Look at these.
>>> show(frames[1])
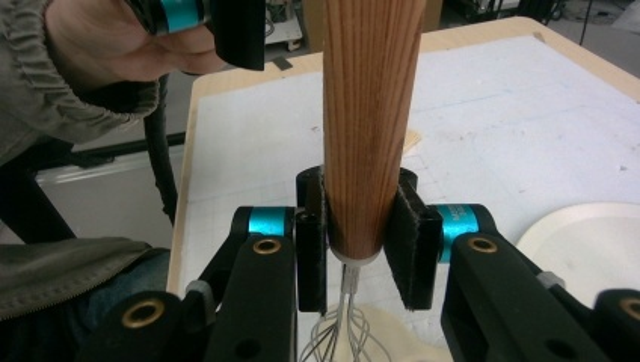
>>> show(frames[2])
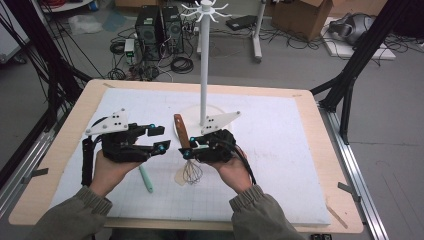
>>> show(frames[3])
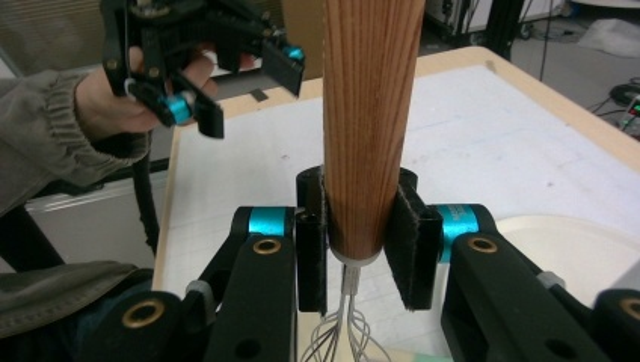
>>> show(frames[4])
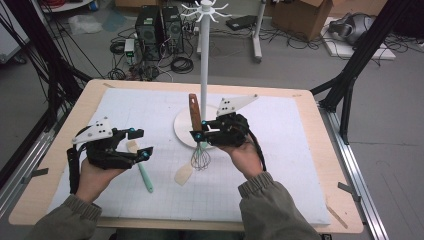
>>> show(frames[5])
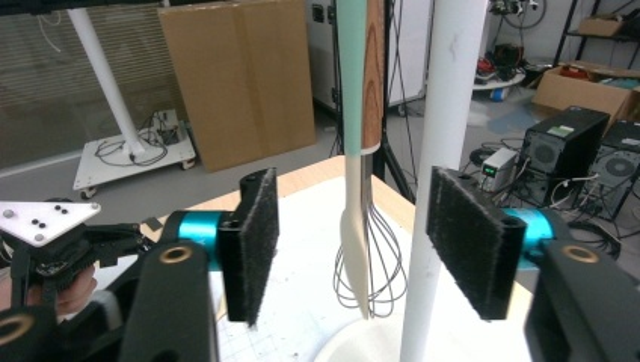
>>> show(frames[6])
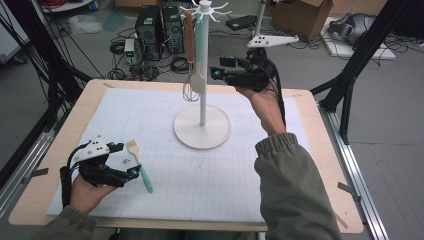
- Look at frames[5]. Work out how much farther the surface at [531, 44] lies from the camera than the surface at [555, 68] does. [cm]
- 50.5 centimetres
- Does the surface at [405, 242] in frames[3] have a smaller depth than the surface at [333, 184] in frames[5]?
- yep
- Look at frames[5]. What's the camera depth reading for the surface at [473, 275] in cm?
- 7.9 centimetres
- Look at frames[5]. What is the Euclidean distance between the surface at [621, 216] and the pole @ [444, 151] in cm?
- 182.1 centimetres
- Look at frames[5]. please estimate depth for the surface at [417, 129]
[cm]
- 234.4 centimetres
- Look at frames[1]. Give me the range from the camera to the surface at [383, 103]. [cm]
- 7.4 centimetres
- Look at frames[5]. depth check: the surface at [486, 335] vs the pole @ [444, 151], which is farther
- the surface at [486, 335]
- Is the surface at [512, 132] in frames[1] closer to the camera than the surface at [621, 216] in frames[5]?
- yep
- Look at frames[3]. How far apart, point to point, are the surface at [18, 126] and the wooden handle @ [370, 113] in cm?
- 33.3 centimetres
